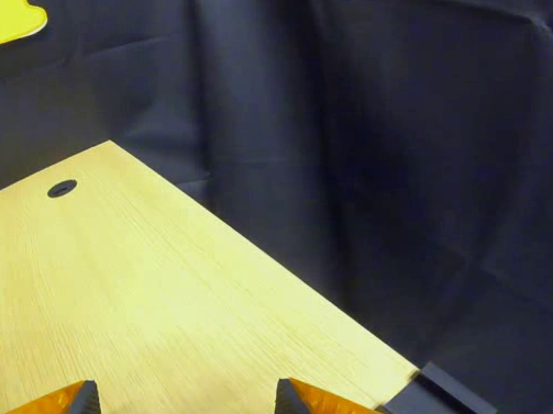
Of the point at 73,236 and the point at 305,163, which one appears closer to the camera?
the point at 73,236

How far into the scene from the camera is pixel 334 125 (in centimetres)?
58.3

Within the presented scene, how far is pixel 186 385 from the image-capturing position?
0.733ft

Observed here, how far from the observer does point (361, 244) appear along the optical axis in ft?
2.14

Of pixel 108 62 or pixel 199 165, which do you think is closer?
pixel 108 62

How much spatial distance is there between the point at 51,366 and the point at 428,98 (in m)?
0.54

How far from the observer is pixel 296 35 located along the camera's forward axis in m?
0.55

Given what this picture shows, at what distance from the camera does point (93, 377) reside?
0.737 feet

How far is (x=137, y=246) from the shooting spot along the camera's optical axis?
37.2 centimetres

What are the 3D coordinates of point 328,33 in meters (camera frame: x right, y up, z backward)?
(0.095, 0.293, -0.473)

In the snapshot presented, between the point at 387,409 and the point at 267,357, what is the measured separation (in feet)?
0.34

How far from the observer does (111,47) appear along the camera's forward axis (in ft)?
1.80

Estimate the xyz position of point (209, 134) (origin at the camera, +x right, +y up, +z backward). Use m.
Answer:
(-0.134, 0.173, -0.716)

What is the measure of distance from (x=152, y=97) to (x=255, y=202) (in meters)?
0.33

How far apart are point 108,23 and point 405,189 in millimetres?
600

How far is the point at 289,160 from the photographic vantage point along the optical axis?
680mm

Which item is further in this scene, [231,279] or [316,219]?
[316,219]

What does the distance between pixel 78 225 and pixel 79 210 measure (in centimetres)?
4.4

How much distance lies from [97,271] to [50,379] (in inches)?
5.81

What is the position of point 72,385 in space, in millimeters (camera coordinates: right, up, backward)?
(-81, -86, -112)

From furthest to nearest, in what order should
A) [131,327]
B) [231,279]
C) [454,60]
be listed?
[454,60]
[231,279]
[131,327]

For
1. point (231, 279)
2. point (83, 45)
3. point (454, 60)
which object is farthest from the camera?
point (83, 45)

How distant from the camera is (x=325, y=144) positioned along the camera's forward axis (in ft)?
2.08
